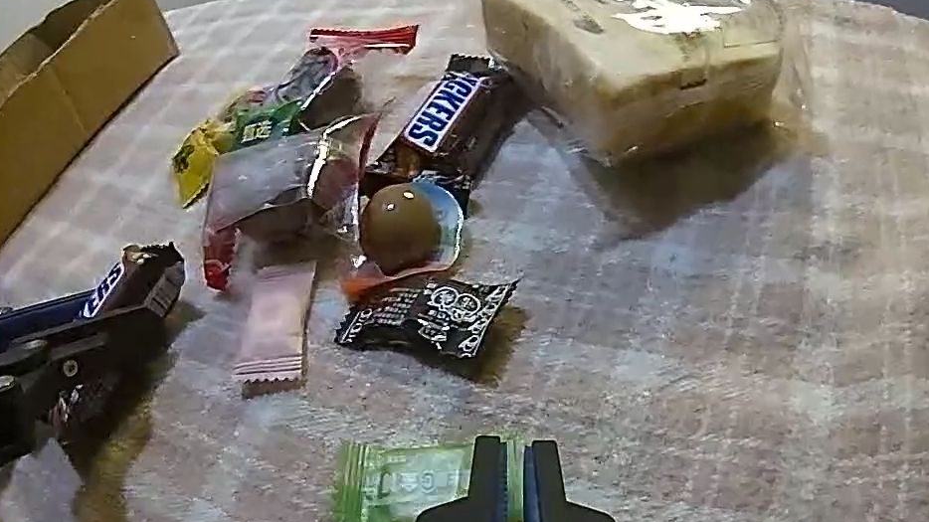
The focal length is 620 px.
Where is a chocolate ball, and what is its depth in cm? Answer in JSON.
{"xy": [399, 232], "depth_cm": 18.5}
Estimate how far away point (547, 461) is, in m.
0.111
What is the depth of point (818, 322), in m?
0.153
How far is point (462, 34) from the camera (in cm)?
28.5
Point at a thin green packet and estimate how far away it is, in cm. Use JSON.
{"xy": [382, 483], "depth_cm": 14.2}
